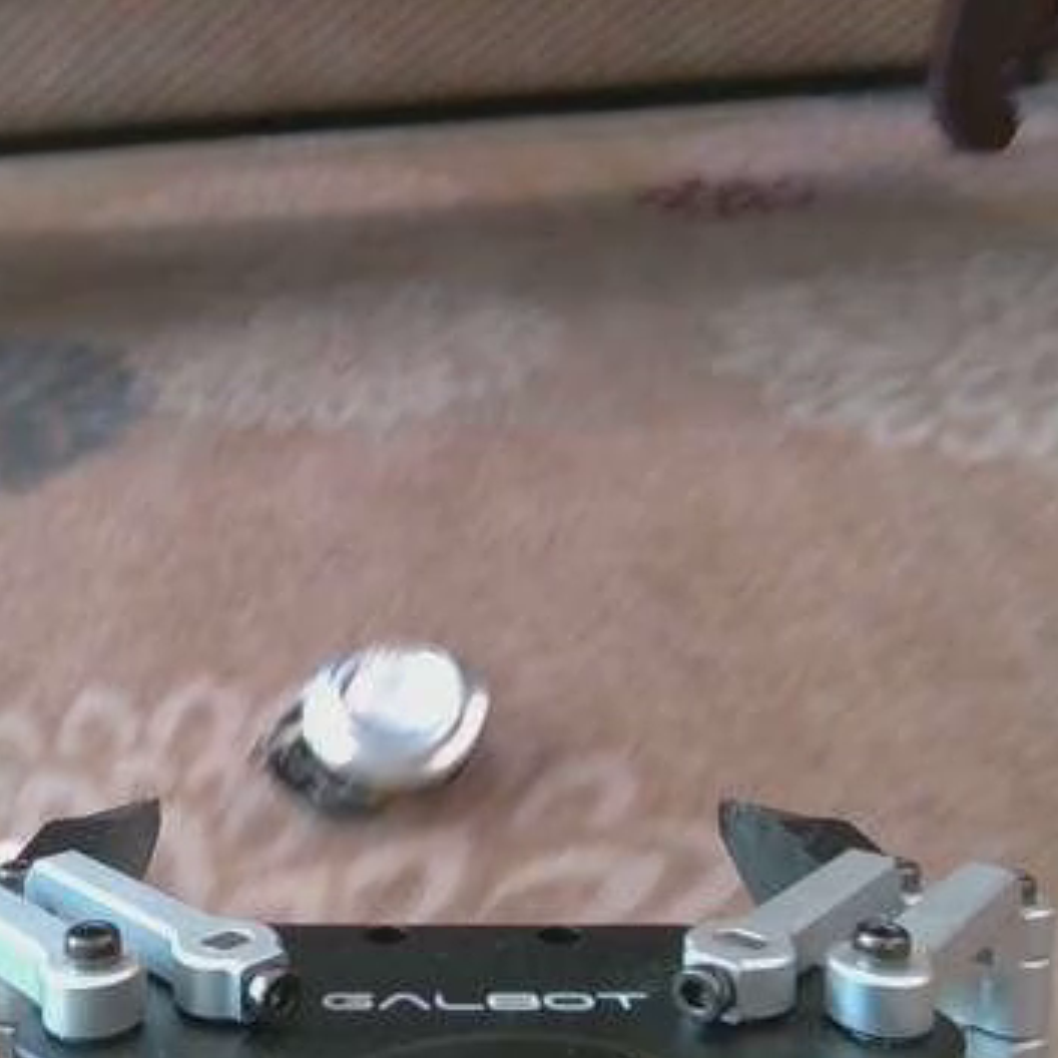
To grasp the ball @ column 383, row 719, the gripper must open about 0.08 metres.
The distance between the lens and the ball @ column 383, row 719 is 0.42 metres.
